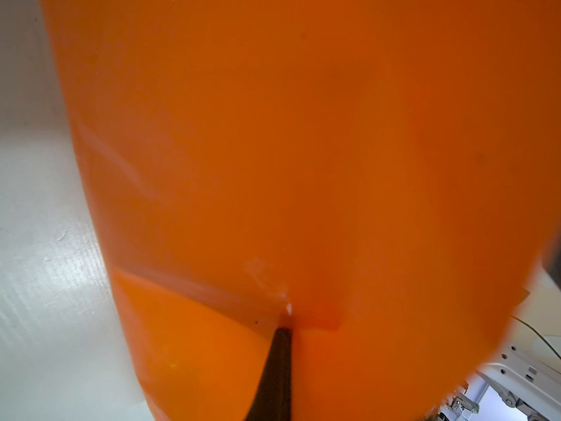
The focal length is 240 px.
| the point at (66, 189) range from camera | 132 mm |
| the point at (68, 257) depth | 142 mm |
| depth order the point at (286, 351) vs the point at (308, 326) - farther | the point at (308, 326) |
